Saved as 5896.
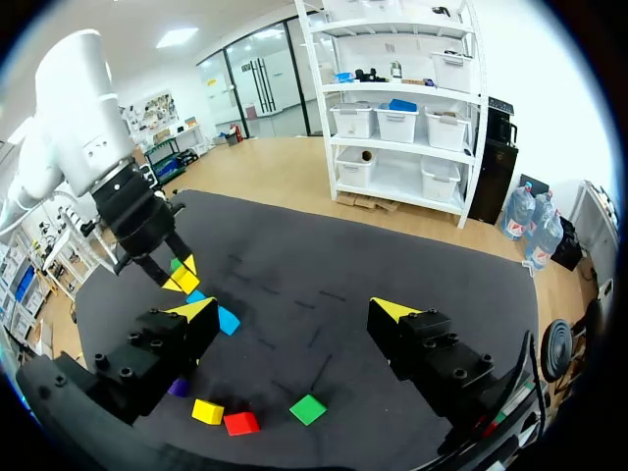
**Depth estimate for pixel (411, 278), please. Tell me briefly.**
It's 30.7 cm away.

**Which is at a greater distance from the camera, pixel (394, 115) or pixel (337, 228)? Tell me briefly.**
Pixel (394, 115) is farther.

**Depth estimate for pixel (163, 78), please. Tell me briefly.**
About 253.5 cm from the camera.

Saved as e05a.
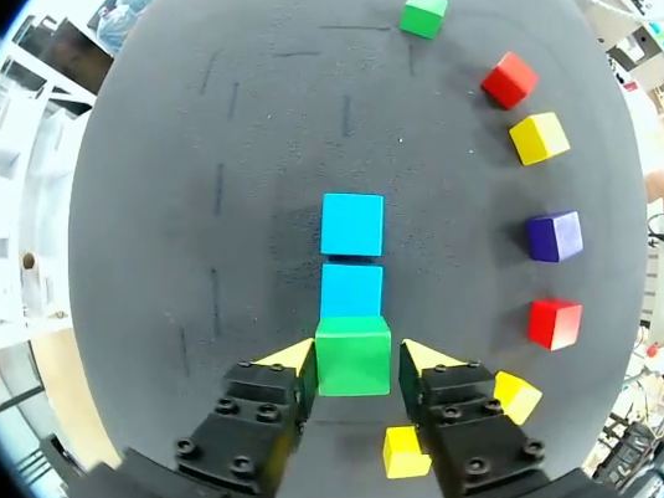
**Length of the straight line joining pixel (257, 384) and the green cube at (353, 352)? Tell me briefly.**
They're about 4.2 cm apart.

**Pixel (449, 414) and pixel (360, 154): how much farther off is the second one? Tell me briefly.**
My estimate is 10.1 cm.

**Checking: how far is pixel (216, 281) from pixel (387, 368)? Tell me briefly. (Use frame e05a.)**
Roughly 12.2 cm in a straight line.

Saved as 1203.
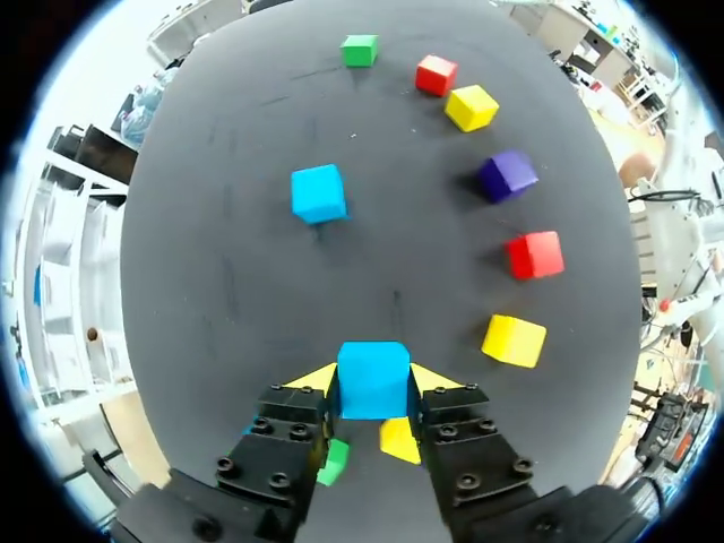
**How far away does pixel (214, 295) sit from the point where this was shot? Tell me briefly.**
The camera is 17.2 cm from pixel (214, 295).

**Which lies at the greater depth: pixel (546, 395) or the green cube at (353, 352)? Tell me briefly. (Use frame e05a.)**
Pixel (546, 395) is further away.

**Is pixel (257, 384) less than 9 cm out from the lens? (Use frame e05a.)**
yes

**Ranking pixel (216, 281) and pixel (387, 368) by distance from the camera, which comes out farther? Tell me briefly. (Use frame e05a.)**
The farther one is pixel (216, 281).

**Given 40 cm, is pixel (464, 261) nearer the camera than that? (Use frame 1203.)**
yes

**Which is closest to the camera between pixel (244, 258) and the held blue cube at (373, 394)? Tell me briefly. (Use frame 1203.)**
The held blue cube at (373, 394) is the nearer one.

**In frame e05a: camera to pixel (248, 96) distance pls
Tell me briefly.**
Its depth is about 16.0 cm.

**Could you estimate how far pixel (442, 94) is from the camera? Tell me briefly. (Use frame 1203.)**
It's about 17.0 cm away.

